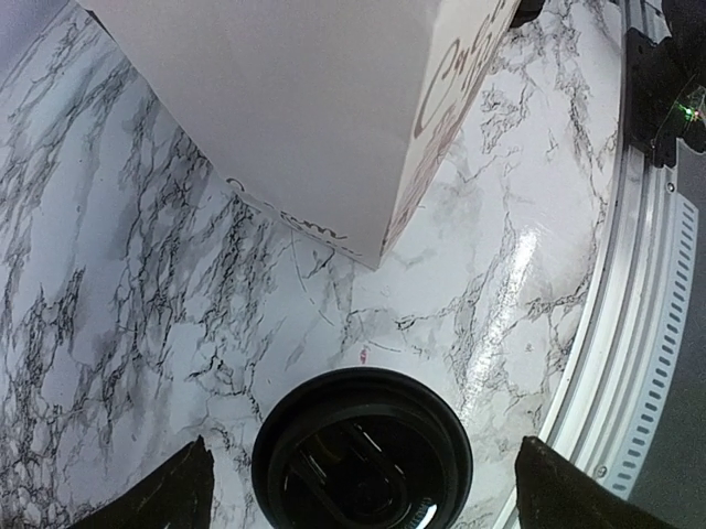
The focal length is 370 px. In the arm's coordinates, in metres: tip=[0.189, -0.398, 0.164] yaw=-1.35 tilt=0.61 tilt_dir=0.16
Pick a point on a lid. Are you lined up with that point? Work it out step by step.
Lid: pixel (361, 449)
Spot straight below the gripper: (360, 436)
Gap right in the picture ≈ 0.000 m
Gap up in the picture ≈ -0.005 m
Picture right, in the arm's axes = (cos(yaw), sin(yaw)) = (cos(-1.35), sin(-1.35)) = (0.219, -0.976)
Picture up, in the arm's axes = (-sin(yaw), cos(yaw)) = (0.976, 0.219)
Move = gap right × picture right + gap up × picture up = 0.000 × (0.219, -0.976) + (-0.005) × (0.976, 0.219) = (-0.005, -0.001) m
Target = tip + move = (0.189, -0.398) + (-0.005, -0.001) = (0.184, -0.399) m
Length of the move = √((-0.005)² + (-0.001)²) = 0.005 m
Lined up (within 0.02 m)? 0.005 < 0.02, so yes
